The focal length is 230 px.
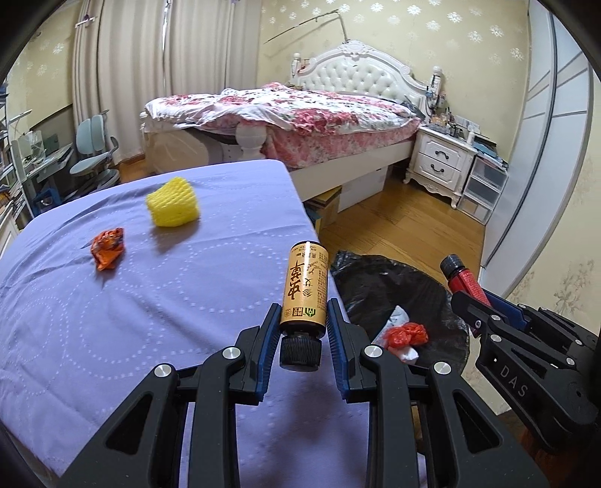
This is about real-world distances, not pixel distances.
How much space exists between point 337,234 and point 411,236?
47.3cm

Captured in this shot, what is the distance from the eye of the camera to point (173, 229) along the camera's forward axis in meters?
0.26

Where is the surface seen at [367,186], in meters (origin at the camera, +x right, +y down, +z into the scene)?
(0.441, -0.448, 1.471)

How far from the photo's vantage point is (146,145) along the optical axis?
63.44 inches

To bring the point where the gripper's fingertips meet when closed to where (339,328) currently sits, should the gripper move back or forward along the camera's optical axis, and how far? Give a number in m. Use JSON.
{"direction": "back", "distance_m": 0.037}

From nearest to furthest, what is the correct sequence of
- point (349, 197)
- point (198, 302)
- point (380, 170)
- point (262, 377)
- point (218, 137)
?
point (262, 377) → point (198, 302) → point (218, 137) → point (349, 197) → point (380, 170)

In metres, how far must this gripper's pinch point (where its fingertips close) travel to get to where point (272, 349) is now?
0.04

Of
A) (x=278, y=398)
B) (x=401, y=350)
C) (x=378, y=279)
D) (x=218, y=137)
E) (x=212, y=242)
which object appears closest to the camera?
(x=278, y=398)

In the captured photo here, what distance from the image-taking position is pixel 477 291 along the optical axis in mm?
134

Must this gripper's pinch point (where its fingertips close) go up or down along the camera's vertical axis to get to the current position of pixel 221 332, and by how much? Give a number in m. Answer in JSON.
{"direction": "down", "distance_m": 0.027}

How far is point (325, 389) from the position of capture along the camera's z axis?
13.5 cm

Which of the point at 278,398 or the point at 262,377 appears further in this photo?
the point at 278,398

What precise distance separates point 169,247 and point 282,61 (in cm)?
349.1

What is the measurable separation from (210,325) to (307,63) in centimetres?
320.9

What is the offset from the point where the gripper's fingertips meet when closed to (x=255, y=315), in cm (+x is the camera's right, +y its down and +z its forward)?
(-3.7, 1.5, 4.7)

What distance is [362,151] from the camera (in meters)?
1.14

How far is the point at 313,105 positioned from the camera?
0.89 meters

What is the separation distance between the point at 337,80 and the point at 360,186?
1.68 metres

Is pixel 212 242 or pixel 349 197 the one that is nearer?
pixel 212 242

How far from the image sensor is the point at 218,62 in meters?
2.05

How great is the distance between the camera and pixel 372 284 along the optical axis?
0.41 metres

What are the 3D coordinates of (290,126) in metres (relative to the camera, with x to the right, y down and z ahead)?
(-0.037, -0.391, 0.637)

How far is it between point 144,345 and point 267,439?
122 millimetres

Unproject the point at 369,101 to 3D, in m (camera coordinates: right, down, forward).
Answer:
(0.522, -1.177, 1.466)

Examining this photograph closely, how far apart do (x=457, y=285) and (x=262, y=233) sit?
0.20 metres

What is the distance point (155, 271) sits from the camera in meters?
0.20

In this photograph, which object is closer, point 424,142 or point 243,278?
point 243,278
